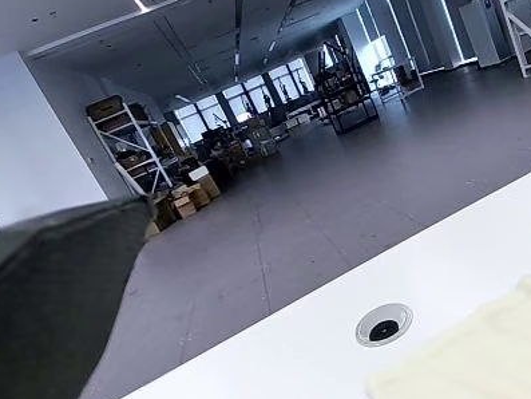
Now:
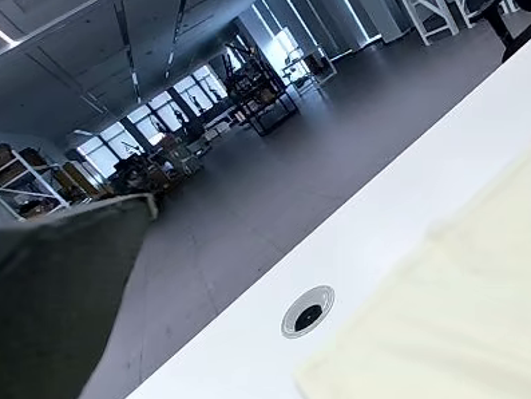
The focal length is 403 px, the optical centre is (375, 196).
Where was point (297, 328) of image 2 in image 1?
[372, 338]
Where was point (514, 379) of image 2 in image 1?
out of view
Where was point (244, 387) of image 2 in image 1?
[314, 381]
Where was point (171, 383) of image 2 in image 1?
[244, 357]
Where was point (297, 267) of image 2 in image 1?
[375, 278]
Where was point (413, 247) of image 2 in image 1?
[501, 290]
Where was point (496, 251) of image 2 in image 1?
out of view
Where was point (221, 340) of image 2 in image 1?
[294, 329]
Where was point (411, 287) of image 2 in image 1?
[495, 331]
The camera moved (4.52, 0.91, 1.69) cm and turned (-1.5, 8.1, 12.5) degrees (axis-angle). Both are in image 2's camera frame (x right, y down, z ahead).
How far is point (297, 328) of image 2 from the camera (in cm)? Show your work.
Same point in image 1: (372, 338)
Lens distortion: small
Without the rotation = (372, 338) rotated by (1.5, -8.1, -12.5) degrees = (345, 331)
Parallax in x = 345 - 297 = 48 px
Pixels from centre = 345 - 375 = -30 px
Depth = (focal length * move right - pixels from centre * move ahead) / parallax = (403 * 4.52 - (-30) * 1.69) / 48 = (1821.56 - (-50.7)) / 48 = 1872.26 / 48 = 39.0 cm
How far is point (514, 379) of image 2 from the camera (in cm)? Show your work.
Same point in image 1: out of view, so can't triangulate
Depth by eye: about 23.0 cm
